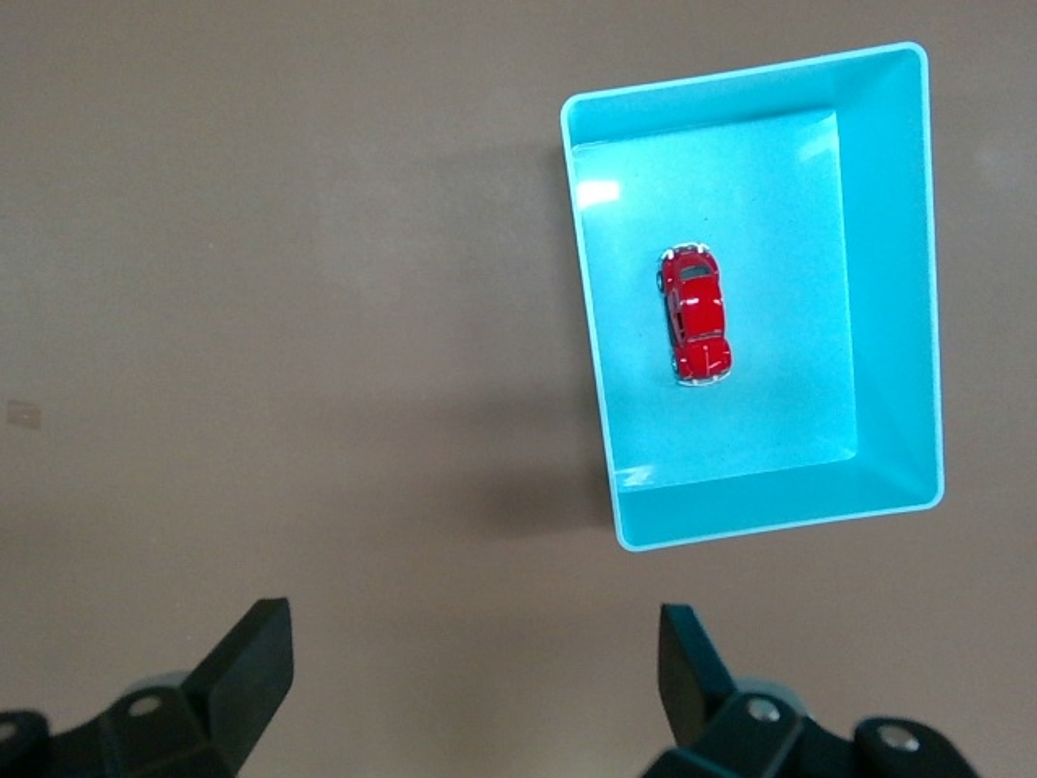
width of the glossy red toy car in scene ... 4.4 cm
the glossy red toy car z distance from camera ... 49.2 cm
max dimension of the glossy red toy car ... 11.2 cm
